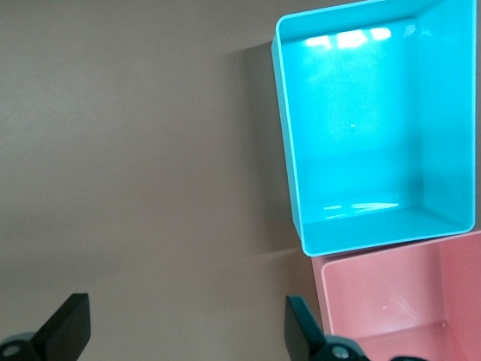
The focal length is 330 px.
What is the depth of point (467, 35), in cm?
41.2
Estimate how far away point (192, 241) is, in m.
0.573
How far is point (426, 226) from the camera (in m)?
0.482
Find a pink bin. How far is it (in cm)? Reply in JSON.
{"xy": [412, 300], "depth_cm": 59.5}
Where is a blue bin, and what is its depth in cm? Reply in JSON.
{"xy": [376, 74], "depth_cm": 51.3}
